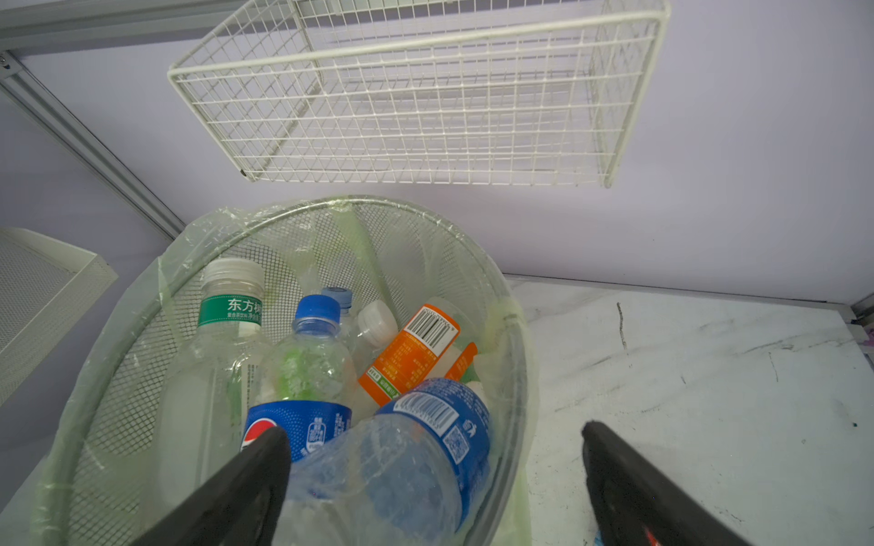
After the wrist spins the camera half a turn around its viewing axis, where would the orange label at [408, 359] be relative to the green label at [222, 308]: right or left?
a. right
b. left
b. left
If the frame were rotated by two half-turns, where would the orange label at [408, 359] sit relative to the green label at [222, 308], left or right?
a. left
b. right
b. right
